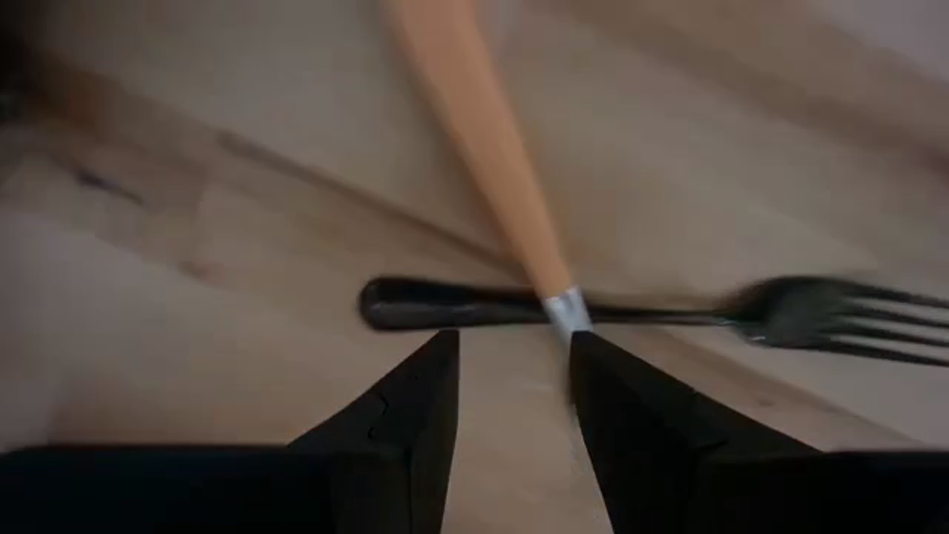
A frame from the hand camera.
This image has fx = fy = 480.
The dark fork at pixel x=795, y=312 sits 9.6 centimeters from the gripper's fingertips.
